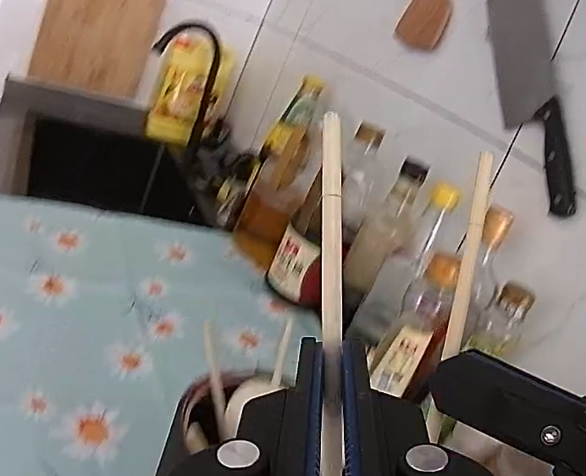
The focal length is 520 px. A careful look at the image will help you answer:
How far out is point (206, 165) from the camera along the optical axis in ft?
3.40

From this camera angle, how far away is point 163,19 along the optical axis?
1.06 m

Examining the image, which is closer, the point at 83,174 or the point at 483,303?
the point at 483,303

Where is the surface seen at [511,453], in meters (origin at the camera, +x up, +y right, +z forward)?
(-0.199, 0.195, 0.420)

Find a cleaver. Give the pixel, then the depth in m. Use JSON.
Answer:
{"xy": [528, 83], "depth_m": 0.511}

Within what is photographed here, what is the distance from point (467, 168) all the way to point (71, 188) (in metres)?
0.83

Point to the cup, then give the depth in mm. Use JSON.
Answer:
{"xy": [202, 415], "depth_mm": 261}

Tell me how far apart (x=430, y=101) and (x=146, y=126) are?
0.70 meters

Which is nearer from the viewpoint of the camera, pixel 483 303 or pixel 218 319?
pixel 483 303

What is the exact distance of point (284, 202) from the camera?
74.7 cm

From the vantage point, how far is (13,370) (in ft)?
1.34

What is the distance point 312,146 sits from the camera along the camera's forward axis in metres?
0.74

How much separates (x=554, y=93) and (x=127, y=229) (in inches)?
22.68

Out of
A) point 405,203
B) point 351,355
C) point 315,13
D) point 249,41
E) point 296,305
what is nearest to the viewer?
point 351,355

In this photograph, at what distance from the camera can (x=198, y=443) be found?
0.763 feet

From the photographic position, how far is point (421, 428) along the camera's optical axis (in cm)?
9.0

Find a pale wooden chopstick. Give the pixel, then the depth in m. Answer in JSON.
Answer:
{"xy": [331, 252], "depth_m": 0.134}

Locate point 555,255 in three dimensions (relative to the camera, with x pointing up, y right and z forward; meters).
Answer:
(-0.019, 0.263, 0.478)

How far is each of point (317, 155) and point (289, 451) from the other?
677 millimetres

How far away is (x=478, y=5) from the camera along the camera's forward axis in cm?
60.2
